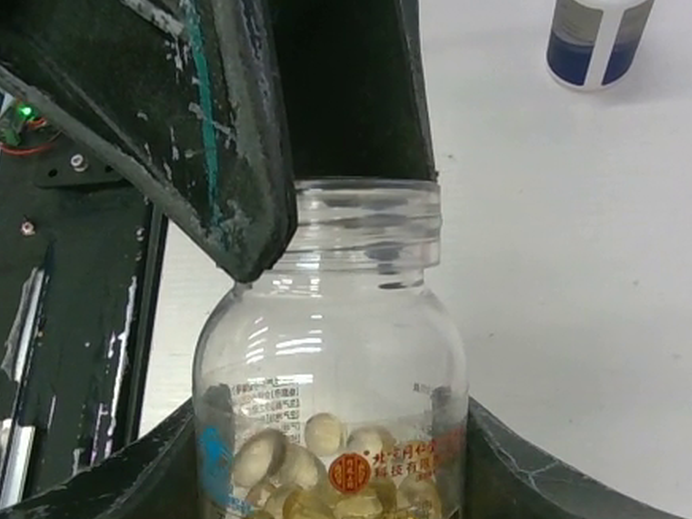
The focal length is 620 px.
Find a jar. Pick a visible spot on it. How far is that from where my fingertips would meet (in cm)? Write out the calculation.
Where the fingertips would meet: pixel (335, 399), depth ≈ 14.9 cm
Jar: pixel (330, 362), depth ≈ 9.5 cm
Forward = object depth - fingertip depth = 9.5 - 14.9 = -5.4 cm
Right of the fingertips ≈ 0.0 cm
Down from the fingertips ≈ -1.2 cm
Total distance = √(forward² + right² + down²) = √((-5.4)² + 0.0² + (-1.2)²) = 5.5 cm
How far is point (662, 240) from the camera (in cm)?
33.0
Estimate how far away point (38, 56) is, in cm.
10.4
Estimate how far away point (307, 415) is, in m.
0.094
